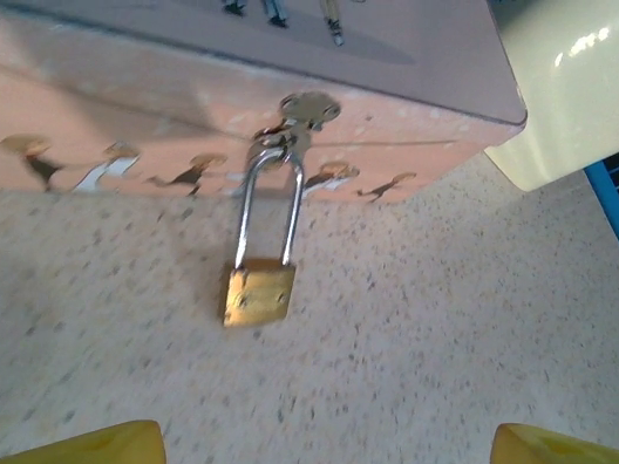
Input: Up or down: where is the small brass-gold padlock at [258, 293] in the image relative to the round metal clasp at [308, 111]?
Output: down
Input: gripper close to the small brass-gold padlock at [258, 293]: should it move right or left to back off?
Output: right
